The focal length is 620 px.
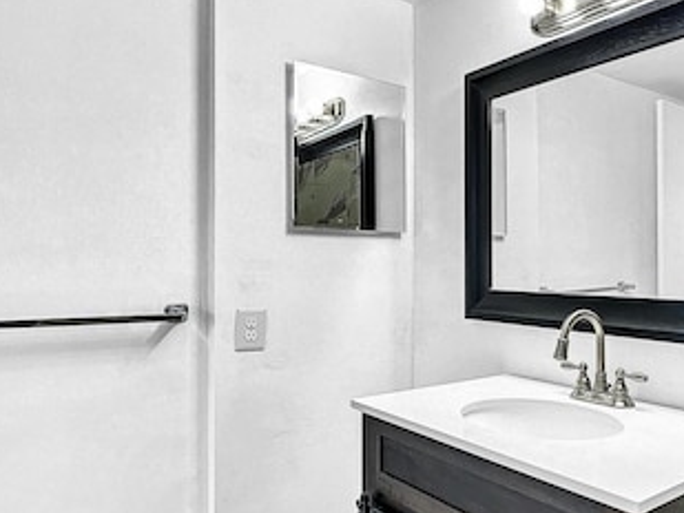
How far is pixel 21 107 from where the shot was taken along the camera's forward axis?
1700 mm

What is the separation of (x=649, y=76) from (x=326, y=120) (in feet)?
3.35

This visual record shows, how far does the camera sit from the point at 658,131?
1.33 m

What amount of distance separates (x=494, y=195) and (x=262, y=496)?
1143 millimetres

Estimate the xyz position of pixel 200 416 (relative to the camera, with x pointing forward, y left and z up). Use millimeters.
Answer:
(1923, 392, -470)

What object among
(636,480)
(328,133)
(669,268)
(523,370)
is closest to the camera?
(636,480)

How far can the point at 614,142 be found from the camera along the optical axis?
1.44m

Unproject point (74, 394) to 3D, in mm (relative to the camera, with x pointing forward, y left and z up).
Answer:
(1759, 662, -358)

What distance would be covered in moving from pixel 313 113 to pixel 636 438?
1.38 m

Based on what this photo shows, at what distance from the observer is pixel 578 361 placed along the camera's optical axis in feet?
5.02

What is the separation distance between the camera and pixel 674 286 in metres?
1.27

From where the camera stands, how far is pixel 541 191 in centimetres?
166

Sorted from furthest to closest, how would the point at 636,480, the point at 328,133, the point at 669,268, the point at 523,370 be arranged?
the point at 328,133, the point at 523,370, the point at 669,268, the point at 636,480

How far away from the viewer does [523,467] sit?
98 centimetres

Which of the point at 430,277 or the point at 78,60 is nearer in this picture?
the point at 78,60

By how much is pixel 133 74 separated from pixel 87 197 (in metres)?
0.36

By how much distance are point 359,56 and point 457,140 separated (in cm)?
45

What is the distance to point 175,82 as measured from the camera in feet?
6.24

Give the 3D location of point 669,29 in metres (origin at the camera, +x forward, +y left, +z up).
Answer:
(1.28, -0.73, 0.51)

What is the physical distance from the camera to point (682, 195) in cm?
126

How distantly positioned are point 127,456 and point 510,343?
1097 mm

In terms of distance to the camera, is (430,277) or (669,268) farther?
(430,277)

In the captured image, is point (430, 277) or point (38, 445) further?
point (430, 277)
